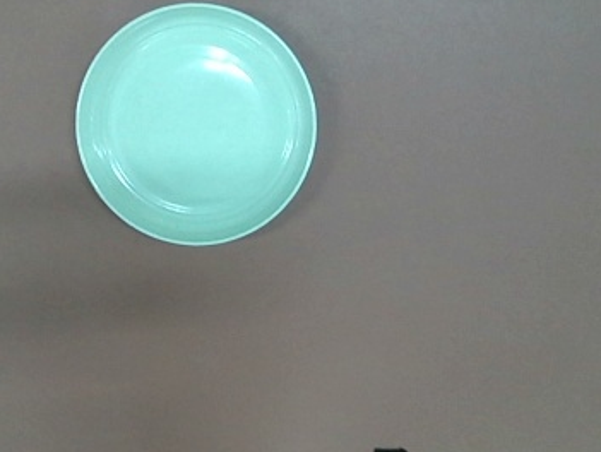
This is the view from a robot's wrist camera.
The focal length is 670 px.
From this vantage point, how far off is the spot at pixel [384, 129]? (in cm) 57.3 centimeters.
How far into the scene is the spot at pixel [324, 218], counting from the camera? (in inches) 23.1 inches.
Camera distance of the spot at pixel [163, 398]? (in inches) 24.2 inches.
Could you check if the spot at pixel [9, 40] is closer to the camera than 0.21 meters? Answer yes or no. No.
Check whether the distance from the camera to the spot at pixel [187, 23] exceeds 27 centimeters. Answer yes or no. Yes.
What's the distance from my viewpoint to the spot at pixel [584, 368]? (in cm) 63.6 centimeters.
